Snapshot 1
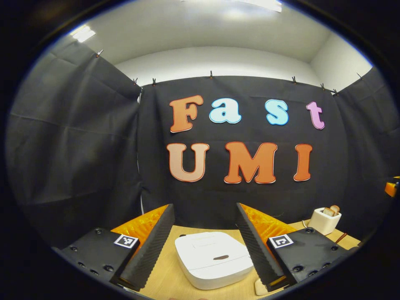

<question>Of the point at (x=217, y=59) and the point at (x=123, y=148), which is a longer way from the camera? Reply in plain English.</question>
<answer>The point at (x=217, y=59), it's more distant.</answer>
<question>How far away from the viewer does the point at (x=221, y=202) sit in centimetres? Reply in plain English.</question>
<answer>That's 85.9 cm.</answer>
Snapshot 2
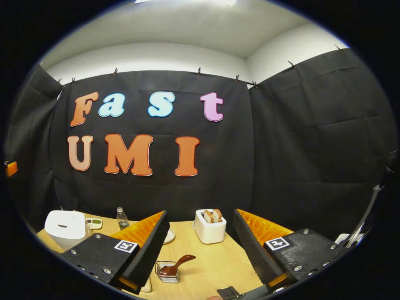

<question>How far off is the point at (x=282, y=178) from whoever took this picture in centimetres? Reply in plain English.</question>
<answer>75.9 cm.</answer>
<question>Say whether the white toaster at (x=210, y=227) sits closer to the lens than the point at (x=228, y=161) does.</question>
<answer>yes</answer>
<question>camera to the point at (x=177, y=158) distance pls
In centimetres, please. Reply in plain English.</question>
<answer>It's 92.0 cm away.</answer>
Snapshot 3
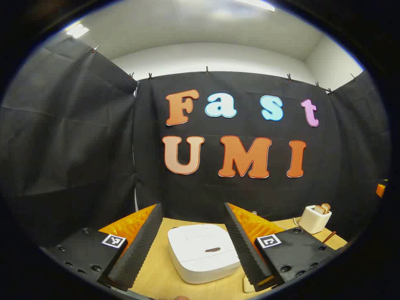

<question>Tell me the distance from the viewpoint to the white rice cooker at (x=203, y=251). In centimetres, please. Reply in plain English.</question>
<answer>That's 37.0 cm.</answer>
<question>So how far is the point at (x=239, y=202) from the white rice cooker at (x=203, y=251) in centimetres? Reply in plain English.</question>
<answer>Estimated: 55.2 cm.</answer>
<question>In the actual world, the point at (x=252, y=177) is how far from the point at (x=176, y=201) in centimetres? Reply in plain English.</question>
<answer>Around 59.6 cm, point to point.</answer>
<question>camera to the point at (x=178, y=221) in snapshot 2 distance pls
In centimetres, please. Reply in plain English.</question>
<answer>I'd say 88.6 cm.</answer>
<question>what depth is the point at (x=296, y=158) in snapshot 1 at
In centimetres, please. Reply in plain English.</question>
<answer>The point at (x=296, y=158) in snapshot 1 sits about 77.5 cm away.</answer>
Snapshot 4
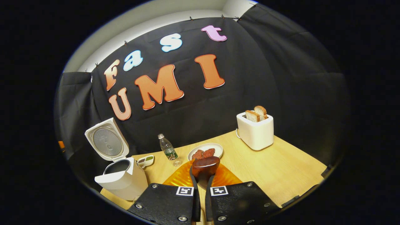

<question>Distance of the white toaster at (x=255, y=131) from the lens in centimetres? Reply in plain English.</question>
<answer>36.2 cm, roughly.</answer>
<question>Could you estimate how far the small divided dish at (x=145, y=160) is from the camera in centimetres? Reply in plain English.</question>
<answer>That's 57.8 cm.</answer>
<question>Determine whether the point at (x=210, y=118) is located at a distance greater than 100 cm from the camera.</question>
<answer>no</answer>
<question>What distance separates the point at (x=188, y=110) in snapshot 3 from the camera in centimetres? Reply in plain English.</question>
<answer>Somewhere near 97.3 cm.</answer>
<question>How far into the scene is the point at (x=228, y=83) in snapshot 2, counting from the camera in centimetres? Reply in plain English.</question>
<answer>It's about 108.2 cm away.</answer>
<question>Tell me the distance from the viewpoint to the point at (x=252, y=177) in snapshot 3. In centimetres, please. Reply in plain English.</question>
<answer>Roughly 85.4 cm from the viewpoint.</answer>
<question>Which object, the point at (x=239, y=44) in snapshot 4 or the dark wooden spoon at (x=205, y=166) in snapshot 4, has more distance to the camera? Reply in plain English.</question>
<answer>The point at (x=239, y=44) in snapshot 4 is deeper.</answer>
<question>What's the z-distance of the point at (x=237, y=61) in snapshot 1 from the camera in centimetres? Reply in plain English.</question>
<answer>Looks like 109.7 cm.</answer>
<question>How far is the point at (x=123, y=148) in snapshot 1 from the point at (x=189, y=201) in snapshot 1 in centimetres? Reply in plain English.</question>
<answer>I'd say 66.2 cm.</answer>
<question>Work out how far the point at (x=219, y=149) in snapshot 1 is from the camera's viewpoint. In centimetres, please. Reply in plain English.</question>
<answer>90.2 cm from the camera.</answer>
